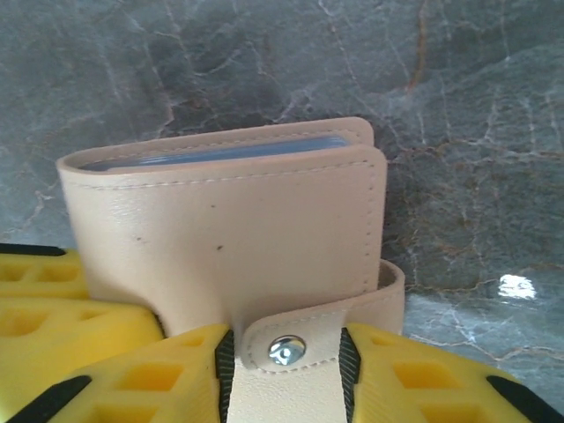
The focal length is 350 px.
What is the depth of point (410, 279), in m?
0.10
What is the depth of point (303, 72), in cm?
9.3
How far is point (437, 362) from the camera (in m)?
0.07
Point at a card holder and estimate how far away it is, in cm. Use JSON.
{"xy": [240, 226], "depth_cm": 7.8}
